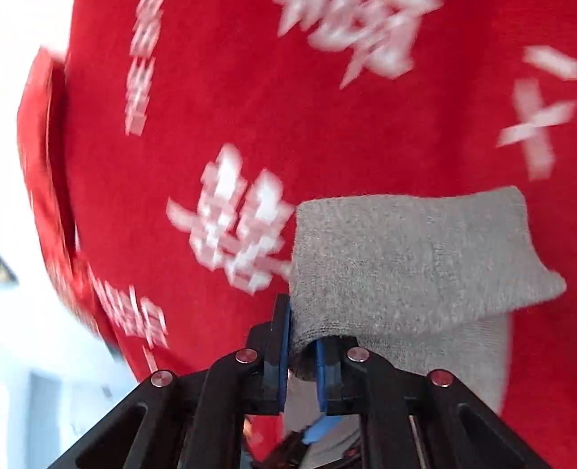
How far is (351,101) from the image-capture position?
0.26 meters

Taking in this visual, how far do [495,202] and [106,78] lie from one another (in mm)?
509

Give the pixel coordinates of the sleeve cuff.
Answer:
(412, 264)

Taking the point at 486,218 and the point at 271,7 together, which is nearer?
the point at 486,218

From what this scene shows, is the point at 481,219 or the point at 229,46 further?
the point at 229,46

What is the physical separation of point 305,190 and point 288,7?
0.718 feet

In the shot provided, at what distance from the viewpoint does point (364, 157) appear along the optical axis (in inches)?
11.39

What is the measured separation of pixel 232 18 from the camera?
0.24 m

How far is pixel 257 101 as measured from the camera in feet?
0.94

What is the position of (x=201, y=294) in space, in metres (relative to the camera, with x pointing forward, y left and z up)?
(0.486, 0.162, -0.112)

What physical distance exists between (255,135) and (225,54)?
4.24 inches

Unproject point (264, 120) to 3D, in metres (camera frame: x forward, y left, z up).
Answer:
(0.297, 0.028, 0.131)

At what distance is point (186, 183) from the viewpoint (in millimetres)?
372

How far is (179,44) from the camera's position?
0.868 feet

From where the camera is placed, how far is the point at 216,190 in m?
0.36

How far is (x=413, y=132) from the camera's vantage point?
253 millimetres

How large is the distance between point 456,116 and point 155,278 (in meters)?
0.56

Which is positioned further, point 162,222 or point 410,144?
point 162,222
